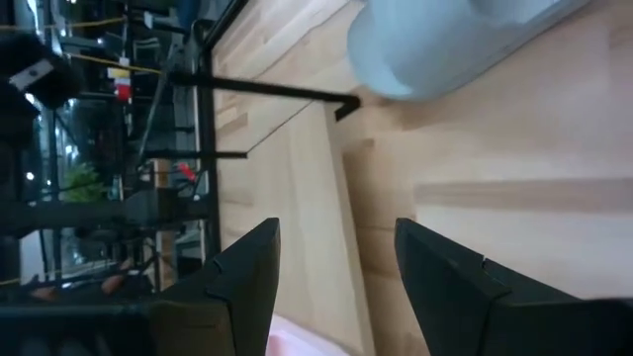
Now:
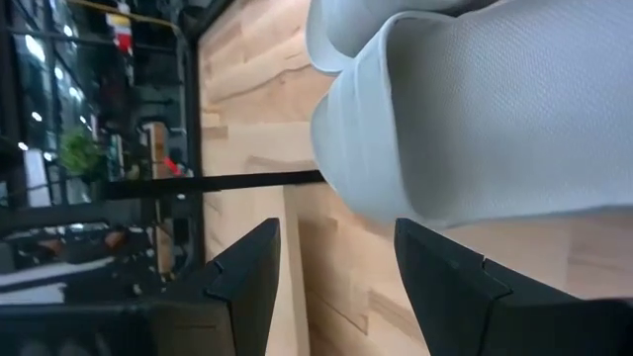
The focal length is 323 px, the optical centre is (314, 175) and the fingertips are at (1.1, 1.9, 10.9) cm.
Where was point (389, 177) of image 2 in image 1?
out of view
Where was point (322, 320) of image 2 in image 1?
[366, 249]
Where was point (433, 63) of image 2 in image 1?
out of view
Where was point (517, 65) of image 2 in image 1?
out of view
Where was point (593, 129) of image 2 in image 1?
out of view
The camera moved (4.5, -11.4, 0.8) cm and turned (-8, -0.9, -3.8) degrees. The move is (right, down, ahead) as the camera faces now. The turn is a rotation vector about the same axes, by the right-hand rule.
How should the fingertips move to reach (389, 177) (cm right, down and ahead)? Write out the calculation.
Same point in image 1: out of view, so can't triangulate
Estimated depth ≈ 14.2 cm
Right of the camera = (x - centre x) · depth / focal length = (389 - 314) · 14.2 / 323 = 3.3 cm
Down from the camera = (y - centre y) · depth / focal length = (177 - 175) · 14.2 / 323 = 0.1 cm
From the fingertips = (right, down, depth) - fingertips = (3.3, 0.1, 14.2) - (1.1, 1.9, 10.9) = (2.2, -1.8, 3.3) cm
Between the fingers? no
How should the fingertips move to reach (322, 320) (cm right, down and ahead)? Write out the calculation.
Same point in image 1: (366, 249)
Lens distortion: small
Corrected for the turn = (366, 249) rotated by (8, 0.9, 3.8) degrees = (367, 206)
Shift in y = 206 - 320 = -114 px
Pixels from centre = 206 - 175 = 31 px
Depth = (focal length · move down - pixels from centre · move ahead) / shift = (323 · (-11.4) - 31 · 0.8) / (-114) = (-3682.2 - 24.8) / (-114) = -3707 / (-114) = 32.5 cm
Right of the camera ≈ 0.8 cm
Down from the camera ≈ 14.8 cm
From the fingertips = (right, down, depth) - fingertips = (0.8, 14.8, 32.5) - (1.1, 1.9, 10.9) = (-0.3, 12.9, 21.6) cm
Between the fingers? no
